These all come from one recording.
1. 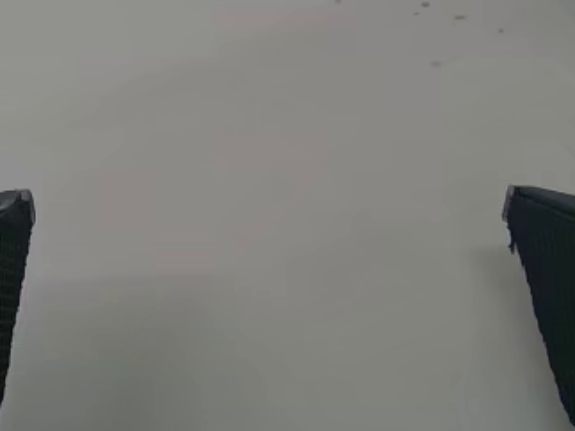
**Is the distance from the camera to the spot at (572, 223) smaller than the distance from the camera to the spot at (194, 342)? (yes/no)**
yes

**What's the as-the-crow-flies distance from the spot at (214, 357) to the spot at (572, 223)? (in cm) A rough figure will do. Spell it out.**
six centimetres

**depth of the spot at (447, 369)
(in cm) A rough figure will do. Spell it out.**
eleven centimetres

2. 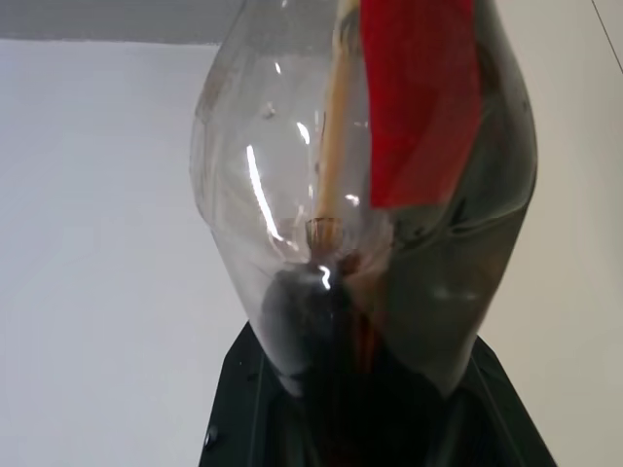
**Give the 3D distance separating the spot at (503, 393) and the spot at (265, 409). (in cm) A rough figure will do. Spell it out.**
four centimetres

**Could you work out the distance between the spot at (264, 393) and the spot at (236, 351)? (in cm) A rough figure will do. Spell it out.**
one centimetre

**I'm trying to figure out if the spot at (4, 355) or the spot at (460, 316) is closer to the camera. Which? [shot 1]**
the spot at (4, 355)

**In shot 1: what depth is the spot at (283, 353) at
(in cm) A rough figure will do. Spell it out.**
twelve centimetres

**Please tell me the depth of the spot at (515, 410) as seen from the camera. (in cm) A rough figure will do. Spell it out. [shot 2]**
six centimetres

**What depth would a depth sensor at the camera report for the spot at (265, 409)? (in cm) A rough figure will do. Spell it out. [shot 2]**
six centimetres

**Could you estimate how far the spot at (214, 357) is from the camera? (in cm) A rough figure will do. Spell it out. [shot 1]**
eleven centimetres

